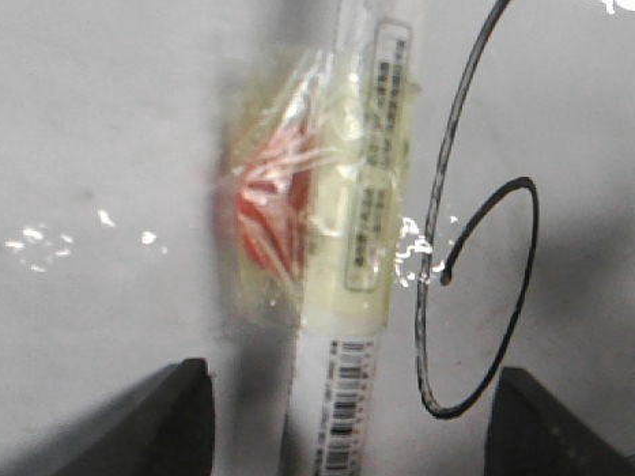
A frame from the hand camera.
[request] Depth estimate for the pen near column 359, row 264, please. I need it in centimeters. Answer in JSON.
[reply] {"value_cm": 11.4}
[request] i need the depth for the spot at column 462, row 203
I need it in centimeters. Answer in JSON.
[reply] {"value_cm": 16.3}
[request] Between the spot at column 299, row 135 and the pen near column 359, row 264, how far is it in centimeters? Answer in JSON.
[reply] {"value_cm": 2.5}
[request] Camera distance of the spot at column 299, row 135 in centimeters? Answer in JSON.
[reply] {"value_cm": 11.7}
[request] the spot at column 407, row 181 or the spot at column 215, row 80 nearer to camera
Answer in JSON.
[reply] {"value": "spot at column 215, row 80"}
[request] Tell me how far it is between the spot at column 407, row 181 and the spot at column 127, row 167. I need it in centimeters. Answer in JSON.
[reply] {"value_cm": 6.3}
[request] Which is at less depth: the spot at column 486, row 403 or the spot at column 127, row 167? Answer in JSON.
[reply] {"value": "spot at column 127, row 167"}
